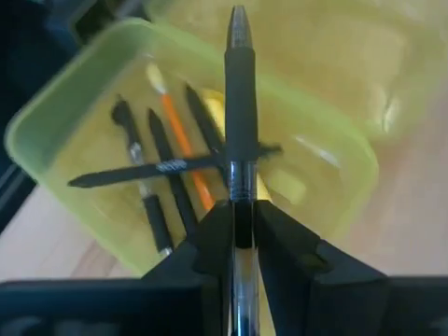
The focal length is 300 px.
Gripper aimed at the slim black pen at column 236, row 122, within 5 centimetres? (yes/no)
yes
